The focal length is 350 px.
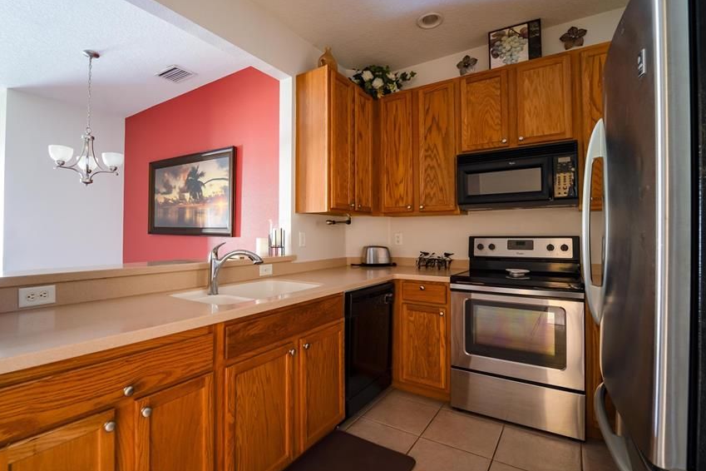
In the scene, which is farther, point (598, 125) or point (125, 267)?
point (125, 267)

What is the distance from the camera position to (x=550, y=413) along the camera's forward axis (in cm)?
208

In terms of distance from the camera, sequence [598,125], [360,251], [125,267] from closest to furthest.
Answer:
[598,125]
[125,267]
[360,251]

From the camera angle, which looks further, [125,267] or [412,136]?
[412,136]

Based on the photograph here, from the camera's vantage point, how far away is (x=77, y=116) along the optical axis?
13.0ft

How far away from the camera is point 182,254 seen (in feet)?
12.4

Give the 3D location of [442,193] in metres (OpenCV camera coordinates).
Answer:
(0.68, -0.32, 2.70)

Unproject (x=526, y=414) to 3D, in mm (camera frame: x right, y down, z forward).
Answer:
(1014, 1053, 2130)

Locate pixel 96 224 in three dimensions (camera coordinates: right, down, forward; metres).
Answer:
(-3.22, -0.14, 4.15)

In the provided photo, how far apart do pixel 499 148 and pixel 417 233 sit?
988 mm

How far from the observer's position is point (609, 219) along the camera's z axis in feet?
3.55

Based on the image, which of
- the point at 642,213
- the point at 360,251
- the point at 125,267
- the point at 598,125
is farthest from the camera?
the point at 360,251

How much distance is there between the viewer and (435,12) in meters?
2.37

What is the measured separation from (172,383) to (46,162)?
4046 mm

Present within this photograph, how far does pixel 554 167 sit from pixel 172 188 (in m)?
3.67

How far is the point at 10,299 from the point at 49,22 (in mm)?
2241

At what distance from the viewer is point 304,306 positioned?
172 cm

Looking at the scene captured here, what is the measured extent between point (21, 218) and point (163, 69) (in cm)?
227

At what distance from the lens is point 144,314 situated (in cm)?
123

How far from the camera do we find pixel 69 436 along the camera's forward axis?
2.95 feet

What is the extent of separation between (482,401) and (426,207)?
4.53ft

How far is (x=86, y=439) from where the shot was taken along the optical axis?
0.93 m

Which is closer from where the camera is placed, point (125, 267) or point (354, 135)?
point (125, 267)
